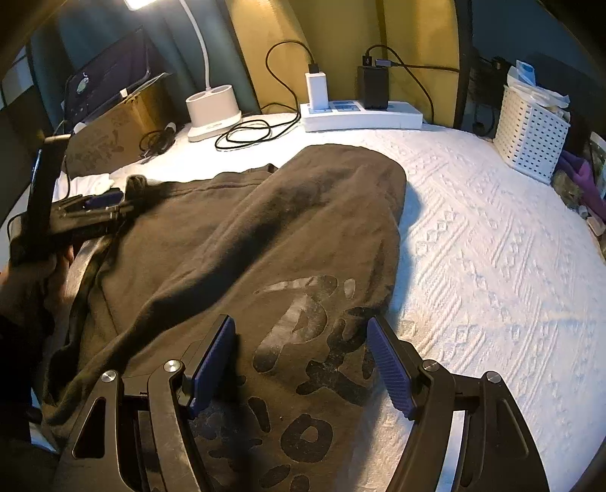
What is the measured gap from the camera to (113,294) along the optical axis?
0.516 ft

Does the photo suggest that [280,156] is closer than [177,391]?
No

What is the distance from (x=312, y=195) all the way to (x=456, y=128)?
0.329m

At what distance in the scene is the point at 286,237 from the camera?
16.7 cm

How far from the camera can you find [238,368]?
103 mm

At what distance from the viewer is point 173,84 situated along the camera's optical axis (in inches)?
12.49

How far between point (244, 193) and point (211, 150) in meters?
0.160

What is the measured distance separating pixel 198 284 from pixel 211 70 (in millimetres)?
405

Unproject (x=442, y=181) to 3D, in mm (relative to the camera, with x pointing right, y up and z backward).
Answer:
(153, 85, -208)

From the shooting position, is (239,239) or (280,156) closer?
(239,239)

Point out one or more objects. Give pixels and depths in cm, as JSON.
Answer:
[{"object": "garment", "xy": [234, 234], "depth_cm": 15.7}]

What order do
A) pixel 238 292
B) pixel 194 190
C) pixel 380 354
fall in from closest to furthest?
1. pixel 380 354
2. pixel 238 292
3. pixel 194 190

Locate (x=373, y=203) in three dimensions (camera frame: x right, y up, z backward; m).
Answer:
(0.054, 0.042, -0.167)

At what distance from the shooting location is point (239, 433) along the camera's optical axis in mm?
88

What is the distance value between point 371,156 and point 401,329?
0.156 meters

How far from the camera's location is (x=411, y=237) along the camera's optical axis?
0.171 meters

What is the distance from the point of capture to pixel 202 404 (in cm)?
6.6

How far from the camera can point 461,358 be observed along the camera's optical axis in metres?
0.112
